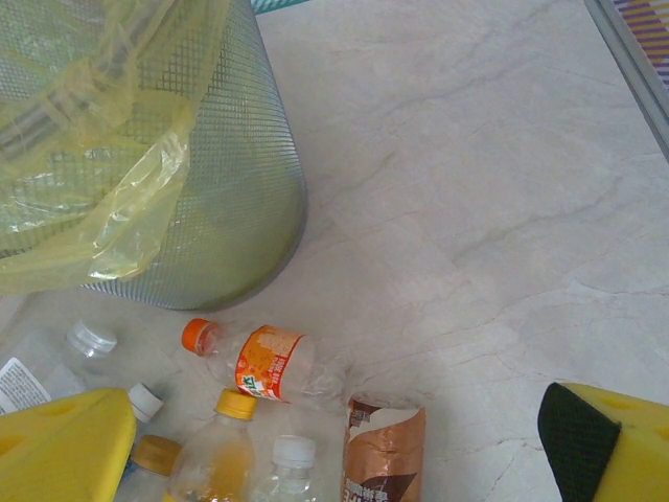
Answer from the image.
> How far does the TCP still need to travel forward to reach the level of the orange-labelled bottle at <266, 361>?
0.176 metres
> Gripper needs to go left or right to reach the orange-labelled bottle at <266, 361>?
left
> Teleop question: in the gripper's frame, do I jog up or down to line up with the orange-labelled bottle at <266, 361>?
down
